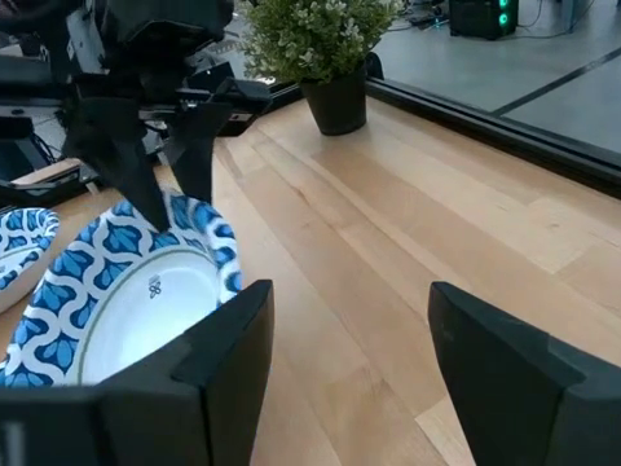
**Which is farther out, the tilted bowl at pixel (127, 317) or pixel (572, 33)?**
pixel (572, 33)

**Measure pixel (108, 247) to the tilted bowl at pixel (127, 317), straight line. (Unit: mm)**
about 52 mm

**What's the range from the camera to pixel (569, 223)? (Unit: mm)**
about 321 mm

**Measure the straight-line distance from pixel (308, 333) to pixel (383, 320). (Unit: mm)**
about 55 mm

